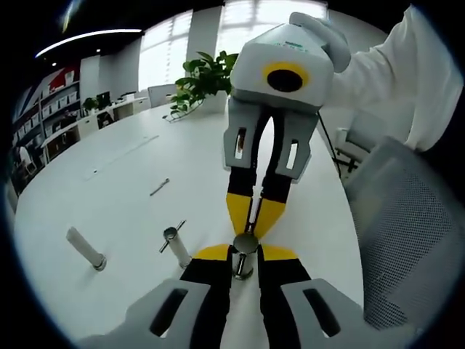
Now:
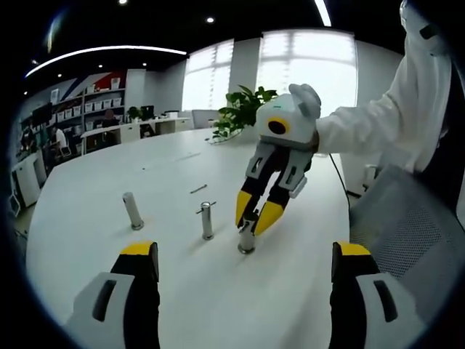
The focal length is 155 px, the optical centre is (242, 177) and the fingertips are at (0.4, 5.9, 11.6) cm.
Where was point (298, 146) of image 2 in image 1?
[307, 109]
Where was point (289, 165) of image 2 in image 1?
[287, 138]
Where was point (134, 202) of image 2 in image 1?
[82, 237]
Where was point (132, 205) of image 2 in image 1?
[81, 242]
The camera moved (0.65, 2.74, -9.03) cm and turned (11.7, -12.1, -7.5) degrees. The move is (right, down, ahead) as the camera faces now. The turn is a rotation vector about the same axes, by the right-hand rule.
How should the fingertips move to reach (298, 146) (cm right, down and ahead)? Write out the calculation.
Match in image 1: (307, 109)
Lens distortion: noticeable, but triangulation still works here
Without the rotation = (307, 109) rotated by (-11.7, 12.1, 7.5) degrees = (351, 150)
Disparity in x = 351 - 298 = 53 px
Pixels from centre = 351 - 242 = 109 px
Depth = (focal length × move right - pixels from centre × move ahead) / disparity = (155 × 0.65 - 109 × (-9.03)) / 53 = (100.75 - (-984.27)) / 53 = 1085.02 / 53 = 20.5 cm
Right of the camera ≈ 7.7 cm
Down from the camera ≈ -4.4 cm
Offset = (right, down, depth) - fingertips = (7.7, -4.4, 20.5) - (0.4, 5.9, 11.6) = (7.3, -10.3, 8.9) cm
Between the fingers? no
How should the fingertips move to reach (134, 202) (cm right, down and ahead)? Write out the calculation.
Match in image 1: (82, 237)
Lens distortion: too large to triangulate
Depth ≈ 20.6 cm
Right of the camera ≈ -17.7 cm
Down from the camera ≈ 4.0 cm
Offset = (right, down, depth) - fingertips = (-17.7, 4.0, 20.6) - (0.4, 5.9, 11.6) = (-18.1, -1.9, 9.0) cm
Between the fingers? no
